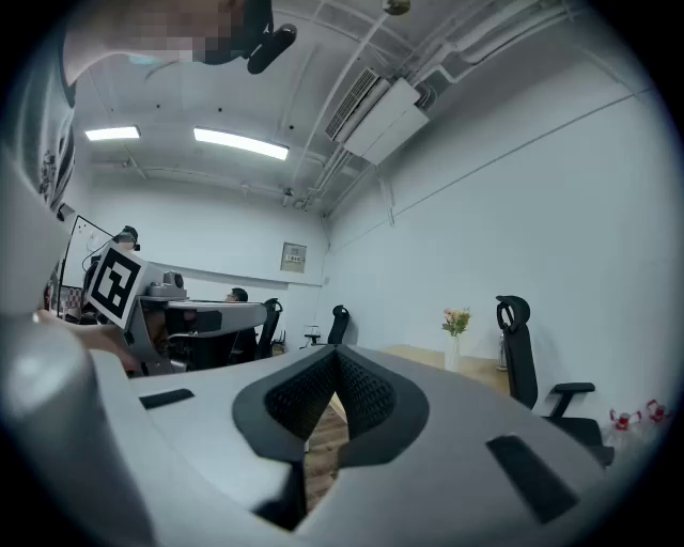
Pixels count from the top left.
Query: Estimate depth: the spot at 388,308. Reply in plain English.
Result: About 65.2 inches.
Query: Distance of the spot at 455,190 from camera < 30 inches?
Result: No.
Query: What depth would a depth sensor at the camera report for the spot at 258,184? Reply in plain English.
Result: Its depth is about 97.2 inches.
